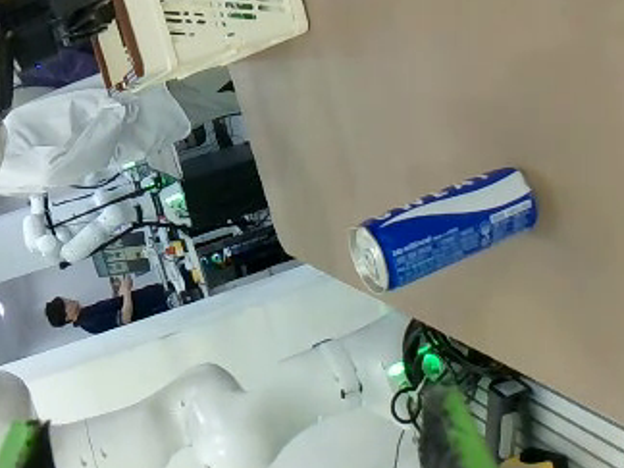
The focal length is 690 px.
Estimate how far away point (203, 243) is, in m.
3.813
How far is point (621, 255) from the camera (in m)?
0.402
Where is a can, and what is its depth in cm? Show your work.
Position in the image: (453, 224)
Endpoints: (354, 265), (530, 192)
Span in the image = sqrt((530 - 354)^2 + (265 - 192)^2) = 191 px
True span: about 14.0 cm
Depth = focal length * true span / span in the image = 690 * 14.0 / 191 = 50.6 cm
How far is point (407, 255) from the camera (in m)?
0.453
